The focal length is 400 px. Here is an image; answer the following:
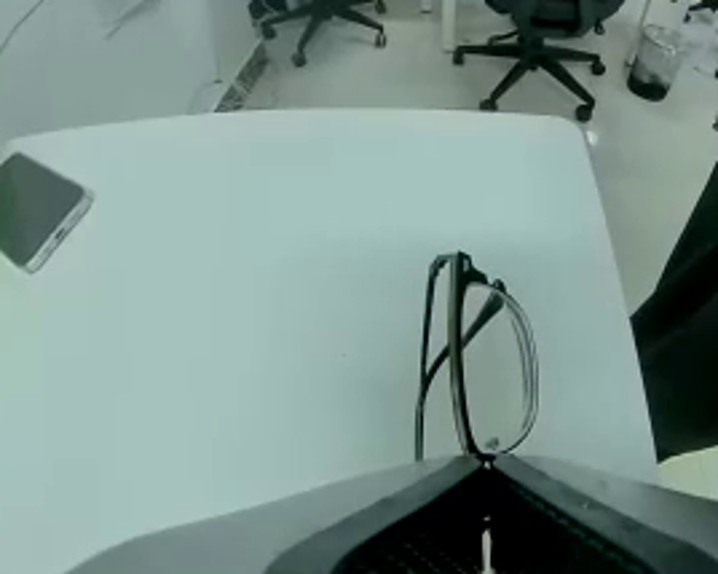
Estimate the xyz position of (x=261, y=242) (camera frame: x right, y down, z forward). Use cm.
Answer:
(-5.8, -2.6, 24.4)

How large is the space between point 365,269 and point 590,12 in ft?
4.27

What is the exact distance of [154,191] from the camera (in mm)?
285

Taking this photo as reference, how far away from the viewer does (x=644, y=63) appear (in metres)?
1.25

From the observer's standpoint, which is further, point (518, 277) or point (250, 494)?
point (518, 277)

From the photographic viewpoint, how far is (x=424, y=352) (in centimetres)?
19.1

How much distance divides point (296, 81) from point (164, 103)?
2.254ft

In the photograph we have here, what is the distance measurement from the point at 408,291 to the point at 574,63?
1.92 meters

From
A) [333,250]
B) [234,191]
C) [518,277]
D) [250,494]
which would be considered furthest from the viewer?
[234,191]

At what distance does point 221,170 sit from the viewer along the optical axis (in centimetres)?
28.2

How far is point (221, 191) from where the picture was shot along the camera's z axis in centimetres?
27.2

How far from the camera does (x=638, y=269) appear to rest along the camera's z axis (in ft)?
3.35

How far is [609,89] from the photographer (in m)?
1.41

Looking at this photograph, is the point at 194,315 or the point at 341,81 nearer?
the point at 194,315

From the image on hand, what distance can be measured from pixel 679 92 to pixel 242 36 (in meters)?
1.99

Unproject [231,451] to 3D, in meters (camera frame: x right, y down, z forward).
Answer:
(-0.062, 0.076, 0.189)

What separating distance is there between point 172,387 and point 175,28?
1408 mm

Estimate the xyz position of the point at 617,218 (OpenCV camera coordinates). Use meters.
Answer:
(0.829, -0.223, 1.115)

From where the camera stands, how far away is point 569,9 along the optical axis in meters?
0.96

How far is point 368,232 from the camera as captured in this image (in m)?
0.23

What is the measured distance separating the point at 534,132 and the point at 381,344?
184 millimetres

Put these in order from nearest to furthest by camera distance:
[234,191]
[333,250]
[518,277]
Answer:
1. [518,277]
2. [333,250]
3. [234,191]

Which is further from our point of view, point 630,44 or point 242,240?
point 630,44
